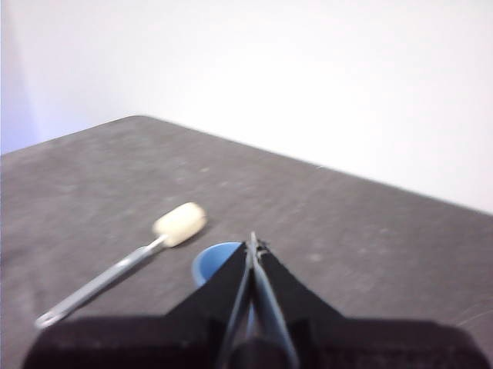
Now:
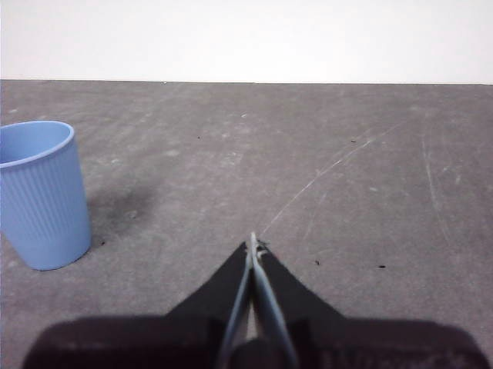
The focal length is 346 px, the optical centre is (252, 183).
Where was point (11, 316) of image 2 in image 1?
out of view
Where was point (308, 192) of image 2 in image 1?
hidden
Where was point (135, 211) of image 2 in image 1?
hidden
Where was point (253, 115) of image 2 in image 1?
[393, 233]
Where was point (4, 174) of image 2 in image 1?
hidden
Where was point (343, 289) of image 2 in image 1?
out of view
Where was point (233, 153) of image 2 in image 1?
[369, 276]
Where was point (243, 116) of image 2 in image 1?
[384, 231]
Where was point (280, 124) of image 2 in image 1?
[418, 252]
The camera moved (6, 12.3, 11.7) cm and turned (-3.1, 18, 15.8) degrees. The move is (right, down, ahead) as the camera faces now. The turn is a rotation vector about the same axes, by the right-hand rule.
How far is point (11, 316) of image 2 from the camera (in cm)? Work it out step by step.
Match in image 1: out of view, so can't triangulate
Depth by eye ≈ 25.6 cm
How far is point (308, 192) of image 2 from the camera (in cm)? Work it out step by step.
Match in image 1: hidden, so can't triangulate
Depth by eye ≈ 38.0 cm
